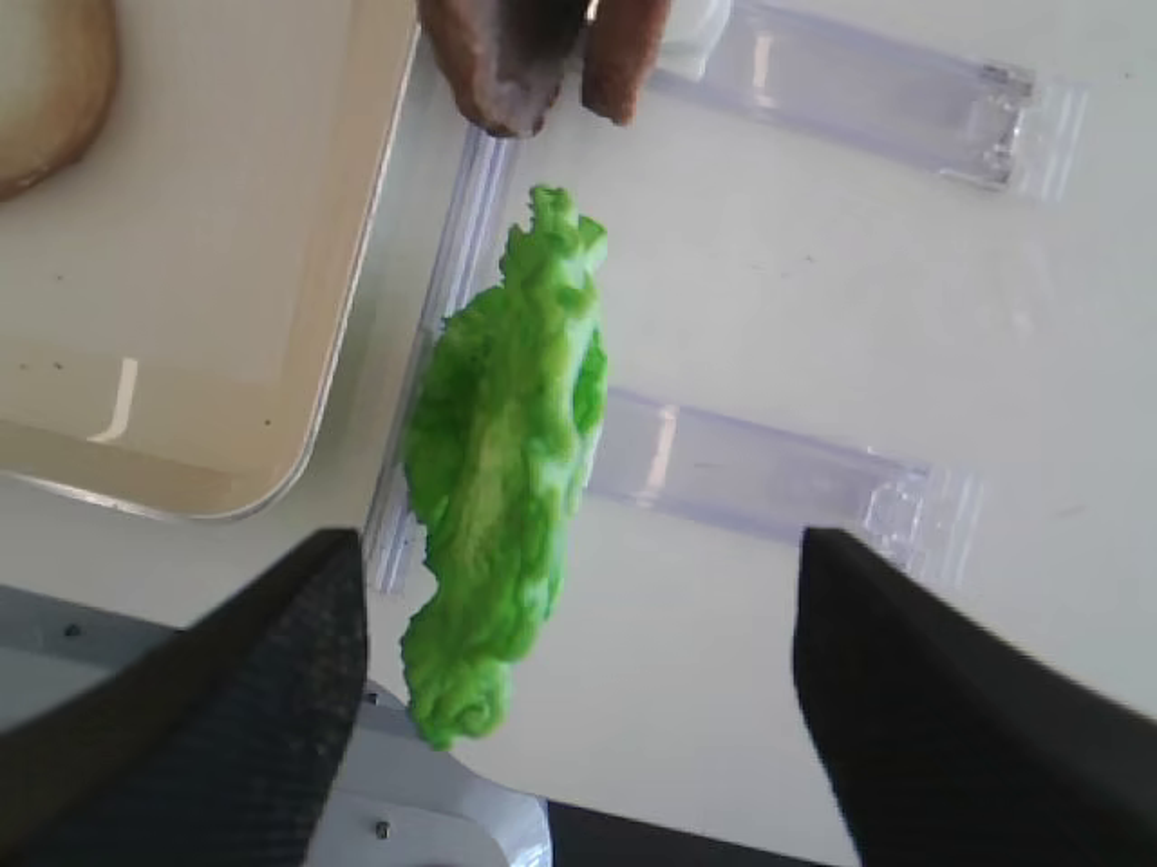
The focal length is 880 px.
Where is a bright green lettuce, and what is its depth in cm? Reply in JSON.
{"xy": [483, 470], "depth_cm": 20.9}
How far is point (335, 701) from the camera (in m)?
0.109
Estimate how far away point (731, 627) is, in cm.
28.2
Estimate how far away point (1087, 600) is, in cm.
29.3
